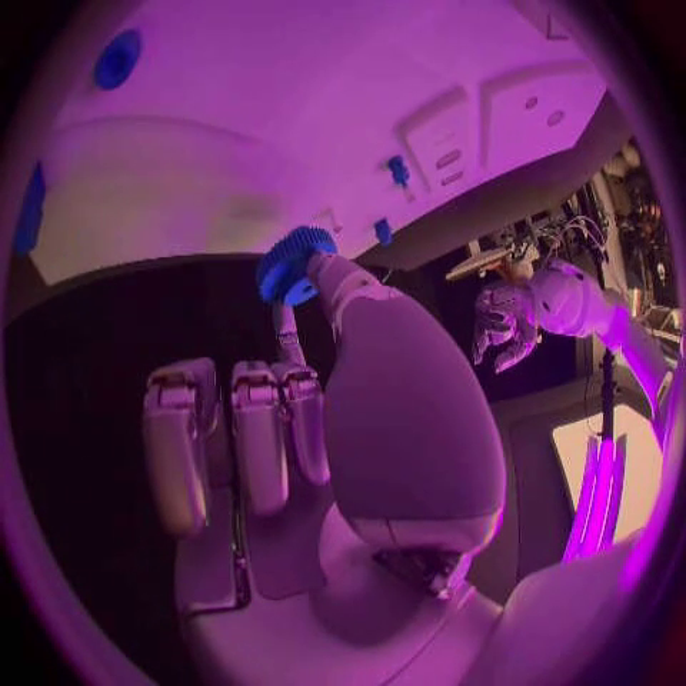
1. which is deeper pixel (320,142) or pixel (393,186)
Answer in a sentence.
My answer is pixel (393,186).
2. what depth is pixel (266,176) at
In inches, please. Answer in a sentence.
Its depth is about 4.2 inches.
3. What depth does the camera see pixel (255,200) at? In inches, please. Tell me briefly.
Approximately 4.8 inches.
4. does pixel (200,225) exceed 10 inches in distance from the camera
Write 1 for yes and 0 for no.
0
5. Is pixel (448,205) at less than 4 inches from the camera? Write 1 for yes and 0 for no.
0
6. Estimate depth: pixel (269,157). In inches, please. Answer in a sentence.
The depth is 3.7 inches.
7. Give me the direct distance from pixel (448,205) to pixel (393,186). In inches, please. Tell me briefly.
Roughly 5.0 inches in a straight line.
